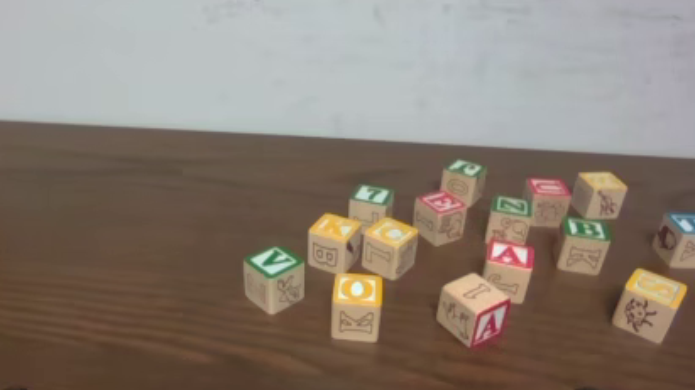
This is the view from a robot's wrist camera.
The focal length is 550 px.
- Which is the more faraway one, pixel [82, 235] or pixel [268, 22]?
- pixel [268, 22]
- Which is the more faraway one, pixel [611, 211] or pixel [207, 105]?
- pixel [207, 105]
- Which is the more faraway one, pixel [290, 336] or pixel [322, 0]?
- pixel [322, 0]
